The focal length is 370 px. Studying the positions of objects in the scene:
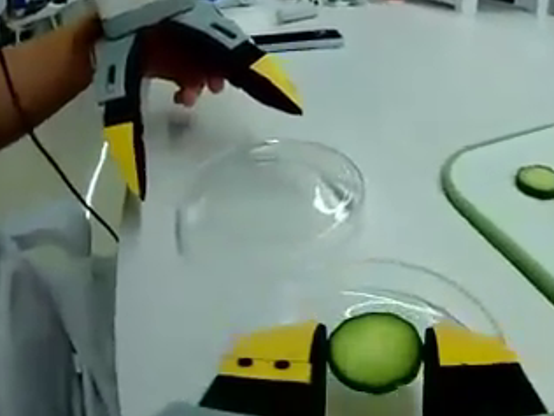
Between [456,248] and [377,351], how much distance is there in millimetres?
92

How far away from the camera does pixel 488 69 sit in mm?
384

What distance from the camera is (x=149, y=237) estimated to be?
0.693 feet

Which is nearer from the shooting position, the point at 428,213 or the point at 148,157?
the point at 428,213

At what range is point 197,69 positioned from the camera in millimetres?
280

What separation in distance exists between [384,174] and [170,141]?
18.0 centimetres

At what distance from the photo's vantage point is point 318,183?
23.6 cm

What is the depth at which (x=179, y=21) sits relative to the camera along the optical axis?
244mm

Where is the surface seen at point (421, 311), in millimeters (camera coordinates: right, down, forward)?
(60, 46, 148)

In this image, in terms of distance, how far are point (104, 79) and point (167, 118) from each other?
0.405 feet

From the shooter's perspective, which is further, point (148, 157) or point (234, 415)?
point (148, 157)

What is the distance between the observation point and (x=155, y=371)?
143 mm

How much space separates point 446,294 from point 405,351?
2.31 inches

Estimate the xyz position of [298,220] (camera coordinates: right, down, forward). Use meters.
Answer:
(0.012, 0.007, 0.209)

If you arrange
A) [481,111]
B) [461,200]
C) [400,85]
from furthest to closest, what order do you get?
[400,85], [481,111], [461,200]

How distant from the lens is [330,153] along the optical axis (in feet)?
0.862

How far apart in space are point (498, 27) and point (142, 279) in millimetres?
806

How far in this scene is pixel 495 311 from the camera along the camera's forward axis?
0.139 meters

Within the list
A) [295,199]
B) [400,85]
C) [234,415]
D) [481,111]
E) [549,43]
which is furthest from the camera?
[549,43]

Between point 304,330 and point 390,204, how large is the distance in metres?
0.124

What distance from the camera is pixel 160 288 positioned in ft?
0.590

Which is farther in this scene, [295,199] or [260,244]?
[295,199]

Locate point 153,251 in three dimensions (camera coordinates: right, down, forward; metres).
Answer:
(-0.070, 0.026, 0.201)
